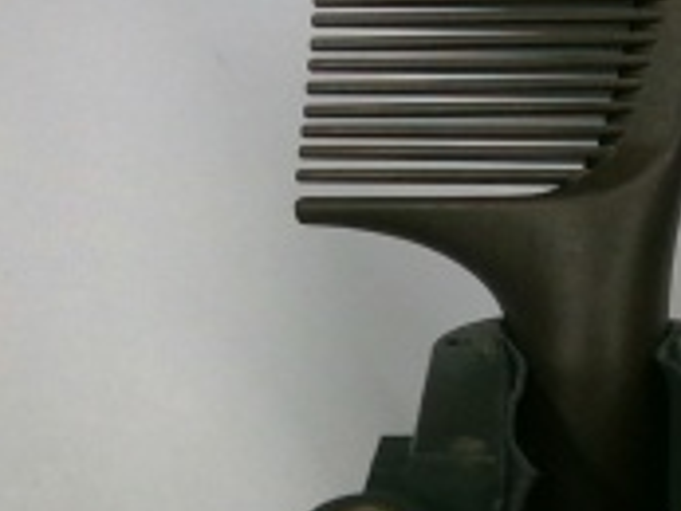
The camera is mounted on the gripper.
- At what distance from the camera does the spot at (529, 5) appear in mm? No need to be exact. Say it as you would aloud.
- Eighty-three millimetres
- At what distance from the camera does the spot at (494, 49) appear in mm? No need to be exact. Say it as you would aloud.
- Eighty-three millimetres
- At what distance from the camera does the spot at (88, 332) appear in mm? No need to be exact. Say it as you would aloud.
- One hundred ninety millimetres
- At what distance from the camera does the spot at (29, 210) appear in mm? No need to be exact. Say it as you would aloud.
- Two hundred eight millimetres
- At what distance from the camera does the spot at (186, 237) appear in mm? No need to be exact. Say it as you would aloud.
- One hundred ninety-six millimetres
- At what distance from the camera does the spot at (560, 269) appear in mm? No need to be exact. Say it as you would aloud.
- Seventy-seven millimetres
- Is distance camera to the spot at (588, 21) smaller than 100 millimetres?
- Yes
- I need the actual distance from the spot at (88, 332) to the spot at (29, 210), not the on-screen one. Report lengths in mm. No need to be exact. Say it as you would aloud.
- Thirty-five millimetres
